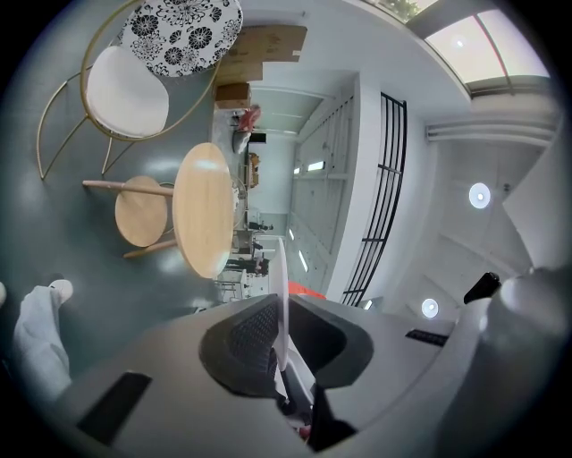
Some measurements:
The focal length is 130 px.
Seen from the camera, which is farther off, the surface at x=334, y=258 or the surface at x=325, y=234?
the surface at x=325, y=234
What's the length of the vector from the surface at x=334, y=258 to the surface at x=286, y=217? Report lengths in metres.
4.70 metres
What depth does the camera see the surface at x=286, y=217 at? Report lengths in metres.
6.98 metres
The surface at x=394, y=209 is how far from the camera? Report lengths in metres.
2.32 metres
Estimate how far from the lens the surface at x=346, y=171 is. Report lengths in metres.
2.51 metres
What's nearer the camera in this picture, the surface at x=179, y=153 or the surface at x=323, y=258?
the surface at x=179, y=153
